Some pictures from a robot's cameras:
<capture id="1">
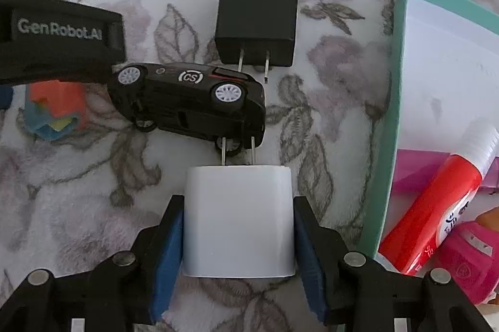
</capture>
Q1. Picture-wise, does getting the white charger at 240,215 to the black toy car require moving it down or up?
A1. up

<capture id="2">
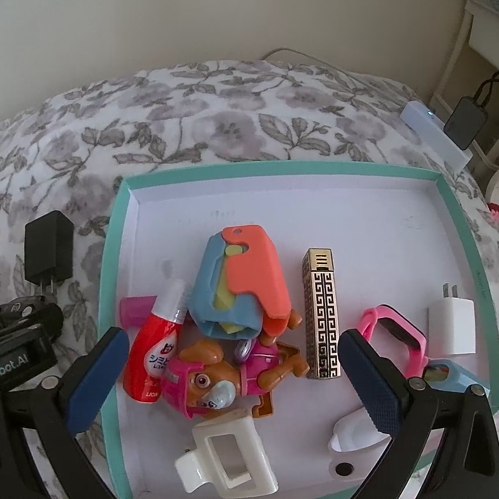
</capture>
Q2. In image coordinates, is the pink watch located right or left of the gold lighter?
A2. right

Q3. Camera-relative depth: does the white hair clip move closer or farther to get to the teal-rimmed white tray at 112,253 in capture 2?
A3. farther

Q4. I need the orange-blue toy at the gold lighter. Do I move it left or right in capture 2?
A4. right

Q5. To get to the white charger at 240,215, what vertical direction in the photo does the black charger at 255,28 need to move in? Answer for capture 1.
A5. down

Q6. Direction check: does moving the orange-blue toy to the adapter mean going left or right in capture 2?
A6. left

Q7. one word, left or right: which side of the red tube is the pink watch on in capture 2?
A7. right

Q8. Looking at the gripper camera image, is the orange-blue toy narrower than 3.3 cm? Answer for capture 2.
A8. no

